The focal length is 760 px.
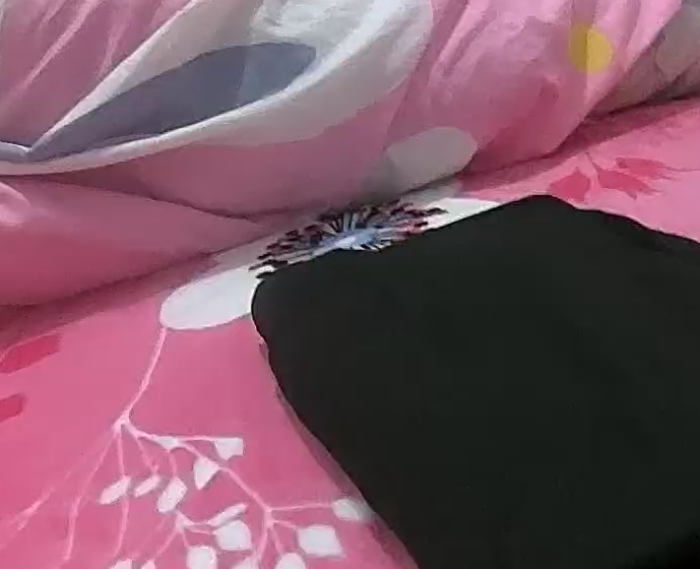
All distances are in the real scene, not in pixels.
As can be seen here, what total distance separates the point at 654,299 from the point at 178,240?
0.365 m

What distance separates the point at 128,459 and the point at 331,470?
10.4 centimetres

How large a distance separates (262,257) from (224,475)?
27.0 centimetres

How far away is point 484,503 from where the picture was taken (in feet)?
0.651

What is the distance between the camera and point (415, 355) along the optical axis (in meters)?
0.288

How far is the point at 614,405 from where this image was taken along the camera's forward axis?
0.221 metres

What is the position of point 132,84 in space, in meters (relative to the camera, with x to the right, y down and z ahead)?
(-0.150, -0.139, 0.492)

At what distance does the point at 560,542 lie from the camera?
0.174 metres

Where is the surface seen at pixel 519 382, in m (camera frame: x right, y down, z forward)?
(0.057, 0.033, 0.248)

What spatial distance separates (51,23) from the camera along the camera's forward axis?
49.0 cm

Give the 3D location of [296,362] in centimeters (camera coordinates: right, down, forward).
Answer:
(-2.3, 3.2, 31.7)

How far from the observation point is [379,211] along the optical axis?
57.6cm

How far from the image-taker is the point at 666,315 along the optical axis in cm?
26.6

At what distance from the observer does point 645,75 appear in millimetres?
745

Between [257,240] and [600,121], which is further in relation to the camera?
[600,121]

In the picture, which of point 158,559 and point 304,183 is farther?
point 304,183

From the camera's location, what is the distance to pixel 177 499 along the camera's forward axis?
0.912 feet

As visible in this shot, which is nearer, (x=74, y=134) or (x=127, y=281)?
(x=74, y=134)

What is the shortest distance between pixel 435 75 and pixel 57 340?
0.324 meters

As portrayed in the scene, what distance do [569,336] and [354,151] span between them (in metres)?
0.311

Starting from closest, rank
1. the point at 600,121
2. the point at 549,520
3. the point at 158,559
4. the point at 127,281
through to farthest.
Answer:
1. the point at 549,520
2. the point at 158,559
3. the point at 127,281
4. the point at 600,121

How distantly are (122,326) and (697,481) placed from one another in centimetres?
39.6

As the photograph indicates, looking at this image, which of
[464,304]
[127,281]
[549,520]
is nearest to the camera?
[549,520]
